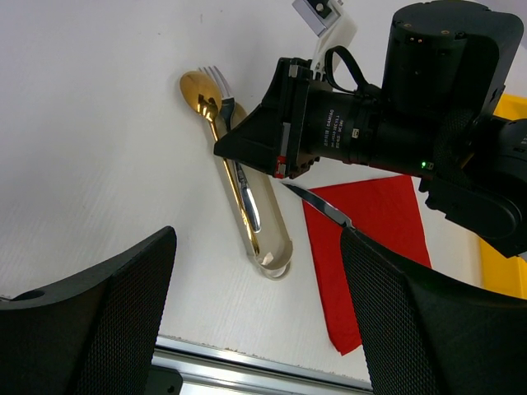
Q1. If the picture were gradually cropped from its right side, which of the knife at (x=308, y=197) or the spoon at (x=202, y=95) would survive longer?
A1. The spoon

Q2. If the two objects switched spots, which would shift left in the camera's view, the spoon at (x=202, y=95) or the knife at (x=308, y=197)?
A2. The knife

